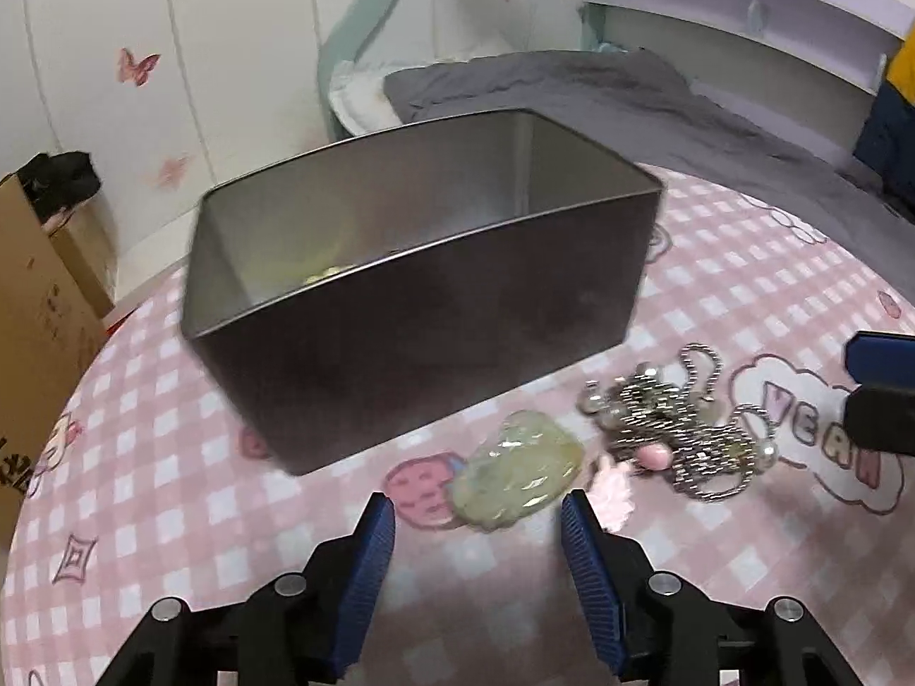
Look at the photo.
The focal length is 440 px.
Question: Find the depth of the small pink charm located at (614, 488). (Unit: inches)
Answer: 5.0

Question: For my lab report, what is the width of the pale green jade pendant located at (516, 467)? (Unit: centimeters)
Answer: 2.8

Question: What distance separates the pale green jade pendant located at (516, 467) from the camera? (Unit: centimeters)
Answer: 12.7

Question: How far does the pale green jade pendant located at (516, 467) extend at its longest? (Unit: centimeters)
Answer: 4.2

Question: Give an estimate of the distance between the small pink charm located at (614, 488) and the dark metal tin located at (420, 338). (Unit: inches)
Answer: 2.8

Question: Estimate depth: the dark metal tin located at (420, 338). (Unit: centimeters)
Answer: 11.5

